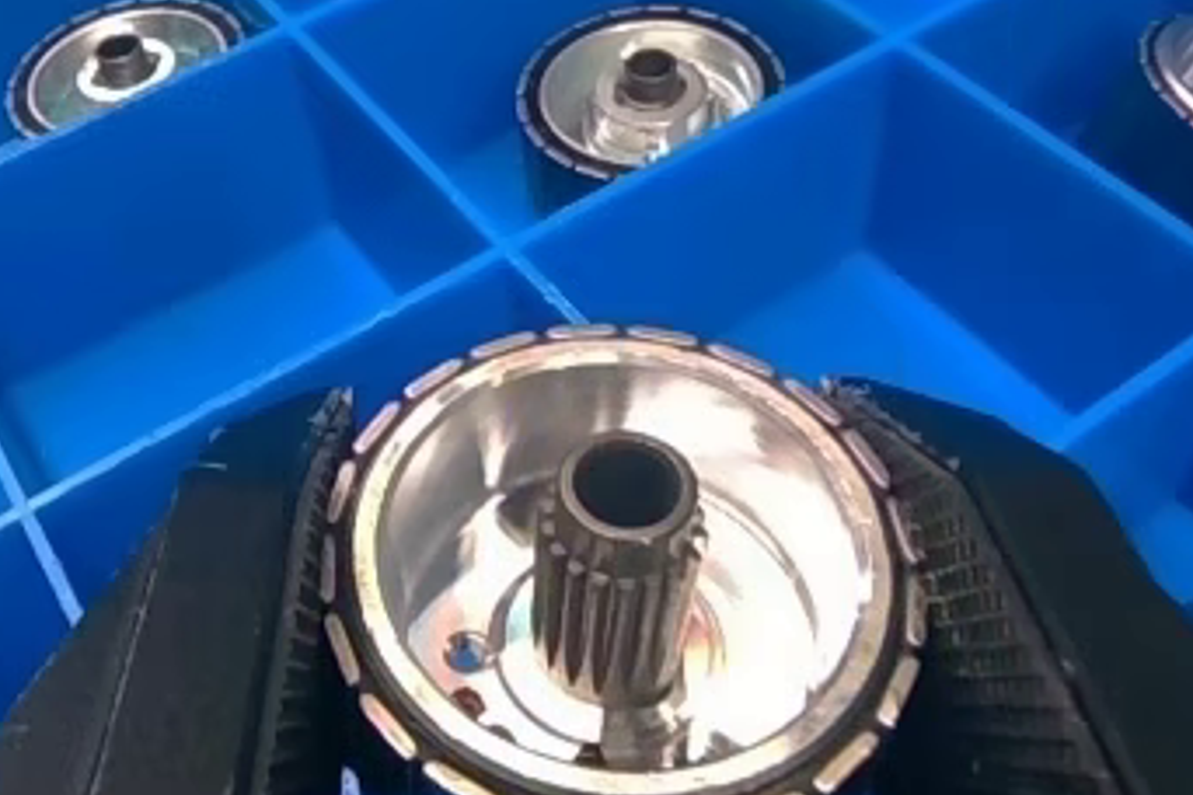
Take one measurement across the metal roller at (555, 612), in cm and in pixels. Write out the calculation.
True size ≈ 3.3 cm
Opposite edges: (334, 502), (868, 769)
Apparent size = √((868 - 334)² + (769 - 502)²) = 597 px
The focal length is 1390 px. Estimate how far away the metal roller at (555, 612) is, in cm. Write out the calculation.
Depth = focal length × true size / apparent size = 1390 × 3.3 / 597 = 7.7 cm
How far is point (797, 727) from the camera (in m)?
0.074
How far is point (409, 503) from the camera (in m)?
0.082
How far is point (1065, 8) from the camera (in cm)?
17.4
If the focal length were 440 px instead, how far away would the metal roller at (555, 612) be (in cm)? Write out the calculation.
Depth = focal length × true size / apparent size = 440 × 3.3 / 597 = 2.4 cm
